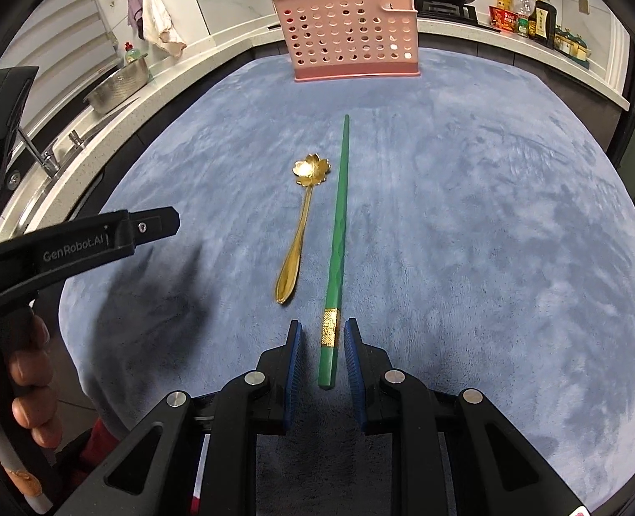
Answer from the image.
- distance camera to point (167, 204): 22.0cm.
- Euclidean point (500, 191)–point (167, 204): 29.1cm.
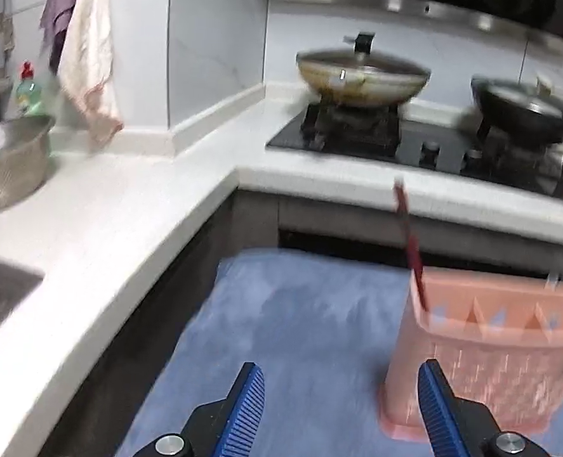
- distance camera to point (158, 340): 51.9cm.
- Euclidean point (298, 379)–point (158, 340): 24.1cm.
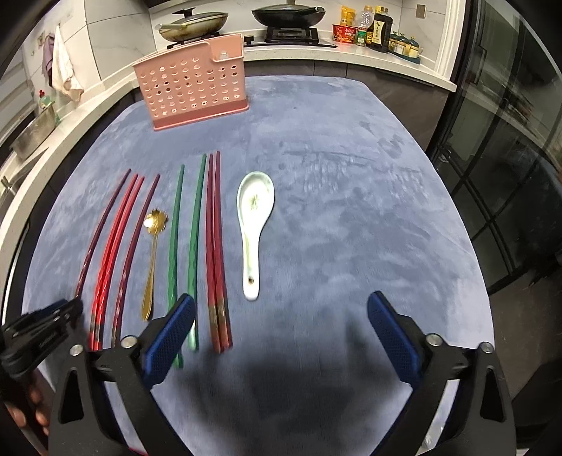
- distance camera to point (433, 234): 20.1cm.
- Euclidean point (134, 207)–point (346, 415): 31.2cm.
